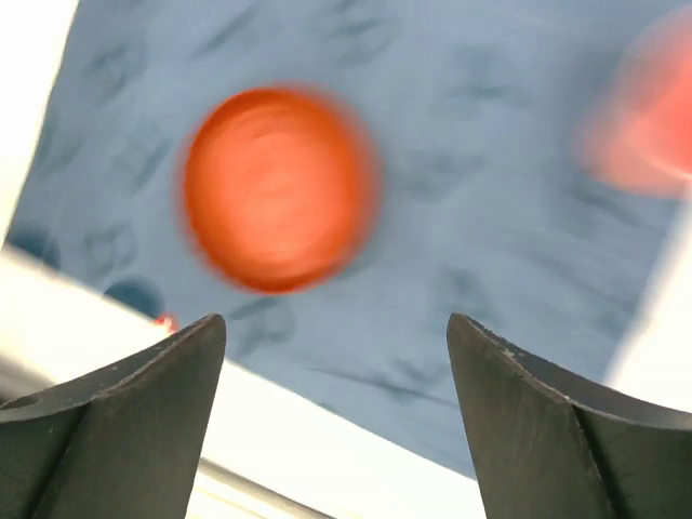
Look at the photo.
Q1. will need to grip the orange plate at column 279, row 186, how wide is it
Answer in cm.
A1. ~17.9 cm.

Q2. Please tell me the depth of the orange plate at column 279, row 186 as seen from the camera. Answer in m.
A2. ~0.374 m.

